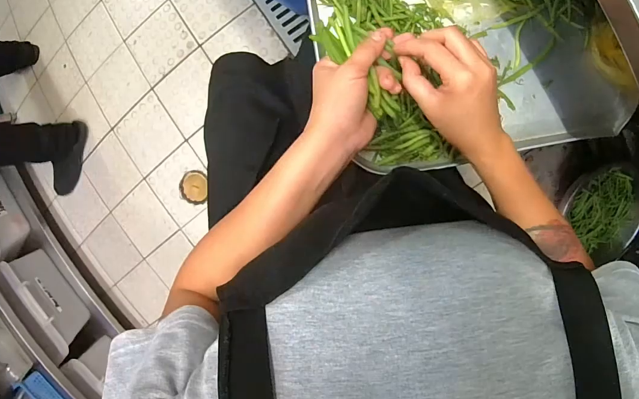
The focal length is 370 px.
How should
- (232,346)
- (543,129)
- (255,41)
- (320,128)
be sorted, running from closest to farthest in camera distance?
(232,346), (320,128), (543,129), (255,41)

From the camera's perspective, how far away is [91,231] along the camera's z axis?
118.9 centimetres

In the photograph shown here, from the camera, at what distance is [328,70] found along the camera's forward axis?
12.38 inches

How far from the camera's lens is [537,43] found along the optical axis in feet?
1.33

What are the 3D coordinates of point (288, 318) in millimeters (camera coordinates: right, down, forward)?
(-19, 69, 207)

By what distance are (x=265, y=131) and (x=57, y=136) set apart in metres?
1.05

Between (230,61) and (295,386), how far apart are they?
1.727 ft

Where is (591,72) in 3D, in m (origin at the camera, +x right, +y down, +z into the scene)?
(0.383, -0.186, 0.401)

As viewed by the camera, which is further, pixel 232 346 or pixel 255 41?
pixel 255 41

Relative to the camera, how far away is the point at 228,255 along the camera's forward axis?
1.076ft

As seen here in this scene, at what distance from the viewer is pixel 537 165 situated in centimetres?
103.1

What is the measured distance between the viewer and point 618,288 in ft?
0.74

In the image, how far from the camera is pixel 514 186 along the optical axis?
32.6 centimetres

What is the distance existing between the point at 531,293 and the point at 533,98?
34.1 cm

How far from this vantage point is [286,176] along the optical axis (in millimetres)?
317

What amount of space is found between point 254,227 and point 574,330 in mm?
261

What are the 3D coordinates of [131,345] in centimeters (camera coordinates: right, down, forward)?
(-15.7, 11.7, 25.9)

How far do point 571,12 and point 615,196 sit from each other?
2.225 feet

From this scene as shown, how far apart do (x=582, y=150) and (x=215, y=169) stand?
1006mm

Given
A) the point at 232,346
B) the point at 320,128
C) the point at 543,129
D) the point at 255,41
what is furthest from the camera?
the point at 255,41

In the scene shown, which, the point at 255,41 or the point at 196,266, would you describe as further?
the point at 255,41

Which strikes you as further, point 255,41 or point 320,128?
point 255,41

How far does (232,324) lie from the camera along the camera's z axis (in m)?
0.20
